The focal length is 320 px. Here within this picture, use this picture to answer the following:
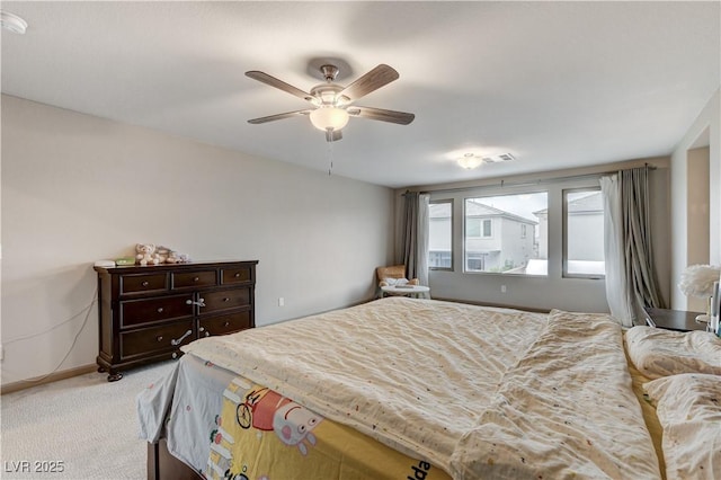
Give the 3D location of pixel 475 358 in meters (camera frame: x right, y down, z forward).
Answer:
(0.55, 0.57, 1.54)

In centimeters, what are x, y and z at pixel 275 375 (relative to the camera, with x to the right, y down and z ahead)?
(-34, 54, 128)

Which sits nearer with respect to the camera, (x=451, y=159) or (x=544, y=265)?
(x=451, y=159)

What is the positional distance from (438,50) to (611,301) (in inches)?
182

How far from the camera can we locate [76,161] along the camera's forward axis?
2941 mm

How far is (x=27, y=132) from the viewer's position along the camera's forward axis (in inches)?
106

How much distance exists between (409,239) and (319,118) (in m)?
4.66

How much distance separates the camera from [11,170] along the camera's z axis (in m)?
2.63

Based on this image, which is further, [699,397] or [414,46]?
[414,46]

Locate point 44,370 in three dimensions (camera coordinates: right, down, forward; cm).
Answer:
(-272, 112, 278)

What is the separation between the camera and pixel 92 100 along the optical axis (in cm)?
271

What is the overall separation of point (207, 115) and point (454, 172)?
3851mm

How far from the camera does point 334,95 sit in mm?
2215

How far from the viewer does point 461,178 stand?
5926 mm

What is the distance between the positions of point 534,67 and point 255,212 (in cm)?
354

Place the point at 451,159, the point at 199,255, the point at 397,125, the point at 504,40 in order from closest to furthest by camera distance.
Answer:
1. the point at 504,40
2. the point at 397,125
3. the point at 199,255
4. the point at 451,159

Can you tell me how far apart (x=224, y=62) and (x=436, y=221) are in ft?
17.0

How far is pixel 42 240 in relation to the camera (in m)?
2.77

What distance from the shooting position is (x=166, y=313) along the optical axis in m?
3.12

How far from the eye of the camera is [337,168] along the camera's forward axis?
516 cm

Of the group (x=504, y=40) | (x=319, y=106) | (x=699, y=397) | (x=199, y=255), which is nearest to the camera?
(x=699, y=397)

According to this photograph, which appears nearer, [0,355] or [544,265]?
[0,355]

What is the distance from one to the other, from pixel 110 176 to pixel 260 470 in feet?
10.7
